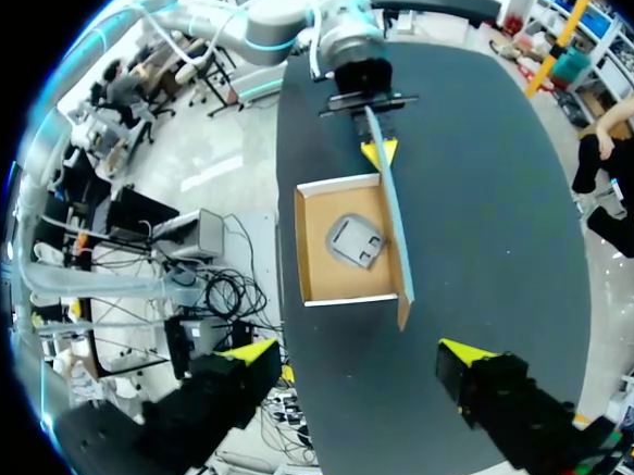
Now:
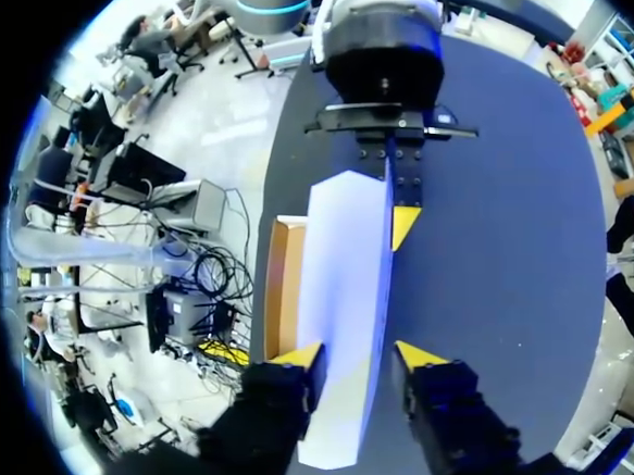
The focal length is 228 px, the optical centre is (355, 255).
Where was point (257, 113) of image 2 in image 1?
[233, 148]
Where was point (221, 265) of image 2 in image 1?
[231, 286]
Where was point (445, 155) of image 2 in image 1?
[406, 127]
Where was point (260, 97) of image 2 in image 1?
[234, 131]
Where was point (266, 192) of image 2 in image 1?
[280, 179]
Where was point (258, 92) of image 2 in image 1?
[232, 127]
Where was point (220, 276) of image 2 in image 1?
[232, 296]
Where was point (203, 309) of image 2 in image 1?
[221, 330]
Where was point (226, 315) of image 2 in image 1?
[244, 332]
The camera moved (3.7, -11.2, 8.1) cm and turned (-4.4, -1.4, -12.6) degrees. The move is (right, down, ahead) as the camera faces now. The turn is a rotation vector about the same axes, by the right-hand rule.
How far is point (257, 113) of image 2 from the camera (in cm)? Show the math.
Same point in image 1: (233, 148)
Lens distortion: too large to triangulate
Depth ≈ 118.7 cm
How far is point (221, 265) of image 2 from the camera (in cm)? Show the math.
Same point in image 1: (231, 286)
Lens distortion: too large to triangulate
Depth ≈ 97.4 cm
